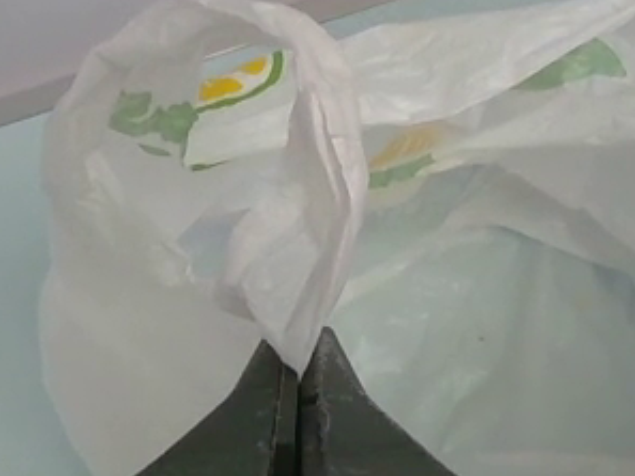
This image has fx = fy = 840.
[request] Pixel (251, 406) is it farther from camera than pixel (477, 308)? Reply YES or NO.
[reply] NO
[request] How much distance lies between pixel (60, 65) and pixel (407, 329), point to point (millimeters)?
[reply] Roughly 304 mm.
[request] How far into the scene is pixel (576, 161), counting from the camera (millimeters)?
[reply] Depth: 397 mm.
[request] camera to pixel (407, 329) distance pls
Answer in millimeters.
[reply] It's about 443 mm away.
